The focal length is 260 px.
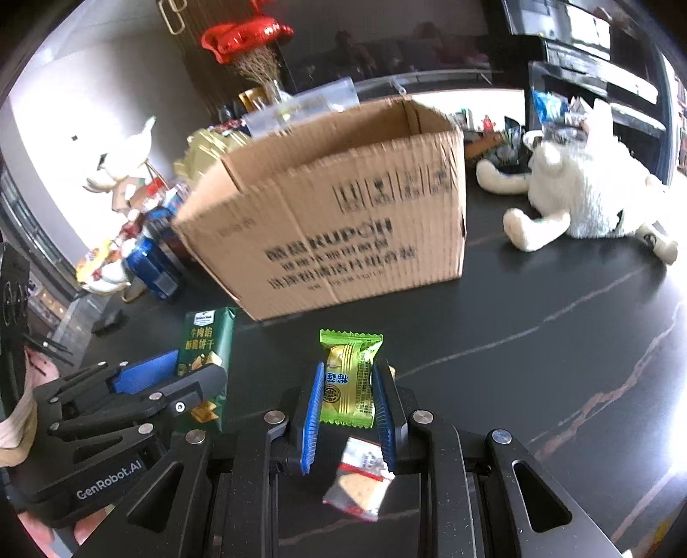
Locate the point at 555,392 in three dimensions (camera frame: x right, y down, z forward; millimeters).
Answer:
(170, 79, 156)

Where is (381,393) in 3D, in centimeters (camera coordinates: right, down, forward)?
(1.3, 3.6, 9.3)

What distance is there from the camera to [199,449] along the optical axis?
60 millimetres

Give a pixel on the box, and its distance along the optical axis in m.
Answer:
(343, 231), 0.196 m

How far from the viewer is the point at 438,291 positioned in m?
0.250

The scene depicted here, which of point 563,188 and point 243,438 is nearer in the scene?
point 243,438

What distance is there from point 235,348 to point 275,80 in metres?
1.538

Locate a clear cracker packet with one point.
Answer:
(358, 480)

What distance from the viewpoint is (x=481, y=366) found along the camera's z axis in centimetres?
19.3

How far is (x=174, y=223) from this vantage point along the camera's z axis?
0.571ft

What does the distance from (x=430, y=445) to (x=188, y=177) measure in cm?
55.7

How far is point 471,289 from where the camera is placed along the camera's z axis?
240mm

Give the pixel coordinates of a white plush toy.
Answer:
(579,198)

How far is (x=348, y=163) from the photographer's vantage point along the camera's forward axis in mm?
151

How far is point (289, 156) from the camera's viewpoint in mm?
276

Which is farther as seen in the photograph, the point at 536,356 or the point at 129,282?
the point at 129,282

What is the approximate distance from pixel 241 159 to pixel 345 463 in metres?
0.333

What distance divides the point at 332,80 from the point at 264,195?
4.974 feet

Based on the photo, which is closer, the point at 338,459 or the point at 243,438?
the point at 243,438

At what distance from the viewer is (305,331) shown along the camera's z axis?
266mm
